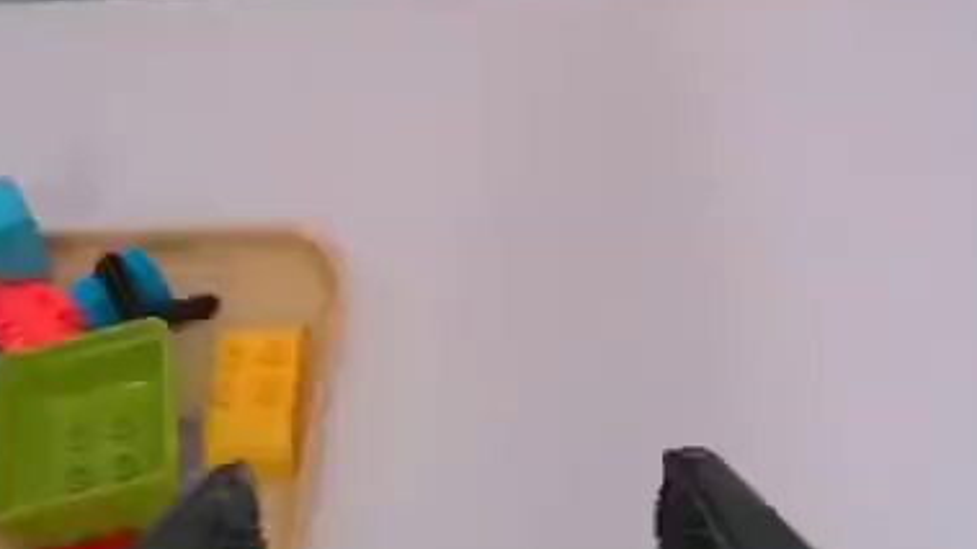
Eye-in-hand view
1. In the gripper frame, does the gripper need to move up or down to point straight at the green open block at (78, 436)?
Down.
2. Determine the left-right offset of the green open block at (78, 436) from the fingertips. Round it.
Left by 0.13 m.
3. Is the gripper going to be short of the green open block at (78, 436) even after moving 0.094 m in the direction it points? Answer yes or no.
Yes.
